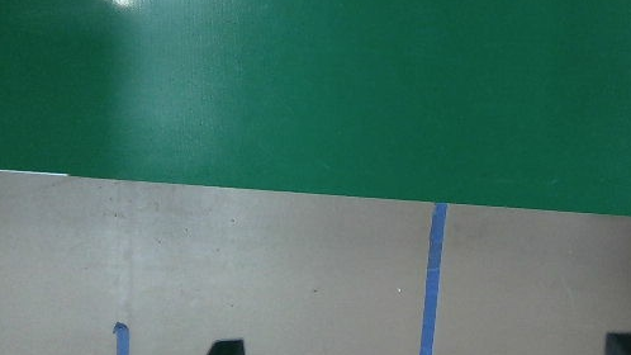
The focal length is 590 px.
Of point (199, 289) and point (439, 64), point (199, 289) is lower.
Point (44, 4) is 71 millimeters above the tabletop.
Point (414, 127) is 72 millimeters above the tabletop.
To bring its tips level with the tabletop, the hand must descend 298 millimeters.
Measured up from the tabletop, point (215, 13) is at 71 millimeters.
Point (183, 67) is 71 millimeters above the tabletop.
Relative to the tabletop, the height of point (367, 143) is 72 millimeters.
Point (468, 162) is 72 millimeters above the tabletop.
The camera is 446 millimeters above the tabletop.
